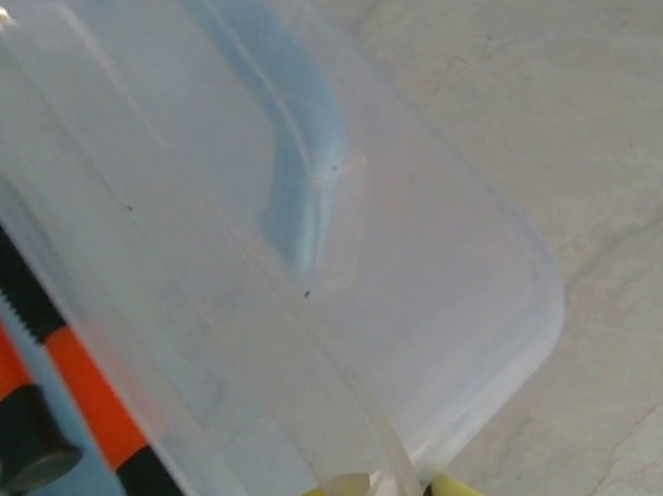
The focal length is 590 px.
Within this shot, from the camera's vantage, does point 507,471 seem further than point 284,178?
No

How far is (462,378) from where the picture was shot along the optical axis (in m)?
0.242

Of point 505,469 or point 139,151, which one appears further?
point 139,151

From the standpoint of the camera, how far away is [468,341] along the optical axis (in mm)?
246

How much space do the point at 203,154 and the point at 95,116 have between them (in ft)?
0.197

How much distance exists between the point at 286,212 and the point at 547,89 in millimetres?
133

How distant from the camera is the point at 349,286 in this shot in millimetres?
262

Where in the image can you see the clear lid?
(355,232)

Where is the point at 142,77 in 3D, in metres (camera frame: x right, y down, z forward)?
(-0.094, -0.085, 0.310)

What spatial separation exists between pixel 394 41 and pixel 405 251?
10.7 cm

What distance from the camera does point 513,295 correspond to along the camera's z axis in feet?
0.816

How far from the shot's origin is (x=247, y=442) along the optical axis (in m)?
0.263

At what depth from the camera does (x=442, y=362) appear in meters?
0.244

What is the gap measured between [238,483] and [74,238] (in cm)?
13.9

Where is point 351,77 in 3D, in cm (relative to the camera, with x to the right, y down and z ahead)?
(1.0, -8.2, 29.2)

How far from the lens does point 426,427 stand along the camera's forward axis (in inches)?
9.39

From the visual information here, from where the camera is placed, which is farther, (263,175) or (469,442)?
(263,175)

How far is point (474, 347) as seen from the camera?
24.5 cm
